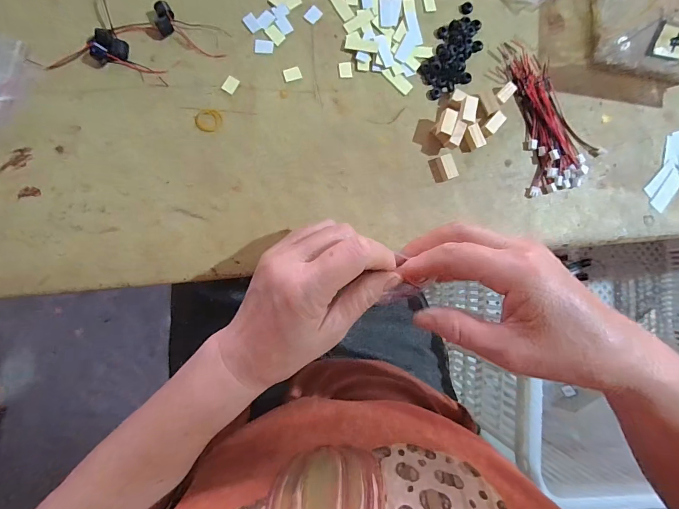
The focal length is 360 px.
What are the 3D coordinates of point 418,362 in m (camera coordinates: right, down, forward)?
(0.105, 0.143, 0.471)

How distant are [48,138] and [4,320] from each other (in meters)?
0.929

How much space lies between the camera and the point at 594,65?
341 mm

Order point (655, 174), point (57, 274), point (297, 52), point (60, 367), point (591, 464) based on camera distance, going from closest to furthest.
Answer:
point (57, 274) < point (297, 52) < point (655, 174) < point (591, 464) < point (60, 367)

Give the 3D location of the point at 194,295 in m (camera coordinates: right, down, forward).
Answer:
(-0.201, 0.057, 0.495)

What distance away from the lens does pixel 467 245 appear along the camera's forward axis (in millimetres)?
210

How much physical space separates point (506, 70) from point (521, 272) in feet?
0.750

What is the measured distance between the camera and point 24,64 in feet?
0.865

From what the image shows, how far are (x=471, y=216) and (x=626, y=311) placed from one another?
75.0 centimetres

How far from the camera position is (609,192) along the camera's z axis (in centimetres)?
33.7

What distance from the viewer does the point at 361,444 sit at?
0.276 m

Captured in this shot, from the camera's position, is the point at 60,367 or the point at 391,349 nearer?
the point at 391,349

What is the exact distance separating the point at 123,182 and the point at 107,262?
0.201ft

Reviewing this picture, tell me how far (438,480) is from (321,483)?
0.082 m

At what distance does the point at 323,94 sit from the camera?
29.9 centimetres

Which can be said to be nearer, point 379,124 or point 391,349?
point 379,124

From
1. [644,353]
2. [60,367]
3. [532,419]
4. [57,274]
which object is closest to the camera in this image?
[644,353]

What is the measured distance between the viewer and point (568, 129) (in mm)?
333

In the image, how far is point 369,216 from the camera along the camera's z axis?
0.296m

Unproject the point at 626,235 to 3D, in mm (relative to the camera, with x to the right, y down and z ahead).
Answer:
(270, -18, 336)

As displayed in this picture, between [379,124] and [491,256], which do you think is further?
[379,124]

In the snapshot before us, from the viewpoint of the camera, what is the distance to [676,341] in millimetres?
800

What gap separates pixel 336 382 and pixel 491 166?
0.259 meters
